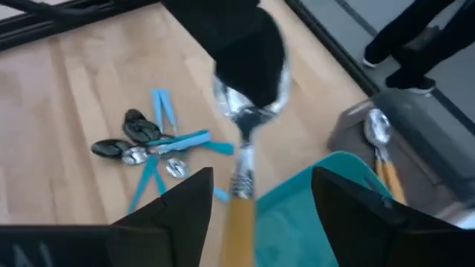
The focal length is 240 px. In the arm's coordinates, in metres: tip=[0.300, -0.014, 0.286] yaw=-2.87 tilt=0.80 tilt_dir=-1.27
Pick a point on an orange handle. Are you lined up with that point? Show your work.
Orange handle: at (237, 222)
Where the gripper would land if it went straight down: (250, 228)
Gap right in the picture ≈ -0.011 m
Gap up in the picture ≈ -0.019 m (as if seen from straight overhead; perspective puts the point's pixel above the landing spot)
Picture right, in the arm's axes = (cos(yaw), sin(yaw)) = (cos(-2.87), sin(-2.87)) = (-0.963, -0.268)
Picture up, in the arm's axes = (-sin(yaw), cos(yaw)) = (0.268, -0.963)
Move = gap right * picture right + gap up * picture up = -0.011 * (-0.963, -0.268) + (-0.019) * (0.268, -0.963) = (0.006, 0.021) m
Target = tip + move = (0.300, -0.014) + (0.006, 0.021) = (0.306, 0.007) m
Distance to move = sqrt(0.006^2 + 0.021^2) = 0.022 m
Lined up (within 0.02 m)? 0.022 >= 0.02, so no
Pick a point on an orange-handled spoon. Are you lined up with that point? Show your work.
Orange-handled spoon: at (249, 111)
Where the gripper would land if it went straight down: (250, 228)
Gap right in the picture ≈ -0.005 m
Gap up in the picture ≈ 0.038 m
Picture right, in the arm's axes = (cos(yaw), sin(yaw)) = (cos(-2.87), sin(-2.87)) = (-0.963, -0.268)
Picture up, in the arm's axes = (-sin(yaw), cos(yaw)) = (0.268, -0.963)
Move = gap right * picture right + gap up * picture up = -0.005 * (-0.963, -0.268) + 0.038 * (0.268, -0.963) = (0.015, -0.035) m
Target = tip + move = (0.300, -0.014) + (0.015, -0.035) = (0.315, -0.049) m
Distance to move = sqrt(0.015^2 + (-0.035)^2) = 0.038 m
Lined up (within 0.02 m)? 0.038 >= 0.02, so no
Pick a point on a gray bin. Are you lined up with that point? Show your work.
Gray bin: at (423, 148)
Where the gripper would land if it went straight down: (250, 228)
Gap right in the picture ≈ 0.309 m
Gap up in the picture ≈ 0.131 m
Picture right, in the arm's axes = (cos(yaw), sin(yaw)) = (cos(-2.87), sin(-2.87)) = (-0.963, -0.268)
Picture up, in the arm's axes = (-sin(yaw), cos(yaw)) = (0.268, -0.963)
Move = gap right * picture right + gap up * picture up = 0.309 * (-0.963, -0.268) + 0.131 * (0.268, -0.963) = (-0.262, -0.209) m
Target = tip + move = (0.300, -0.014) + (-0.262, -0.209) = (0.038, -0.223) m
Distance to move = sqrt((-0.262)^2 + (-0.209)^2) = 0.335 m
Lined up (within 0.02 m)? 0.335 >= 0.02, so no
